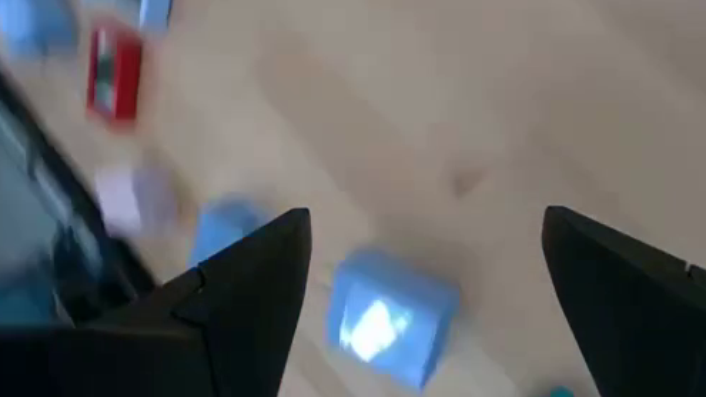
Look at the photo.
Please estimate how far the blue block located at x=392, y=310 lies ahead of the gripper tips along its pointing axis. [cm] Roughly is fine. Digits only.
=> 7
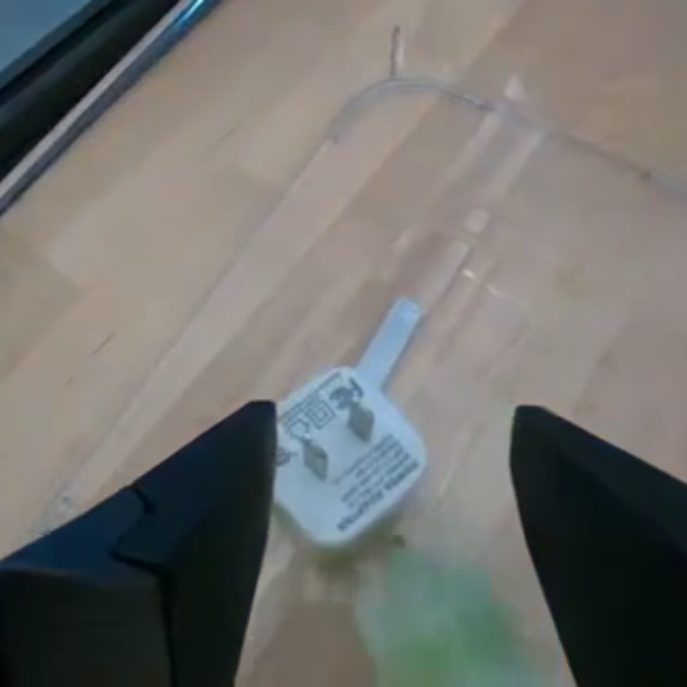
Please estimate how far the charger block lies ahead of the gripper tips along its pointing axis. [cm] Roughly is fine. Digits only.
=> 4
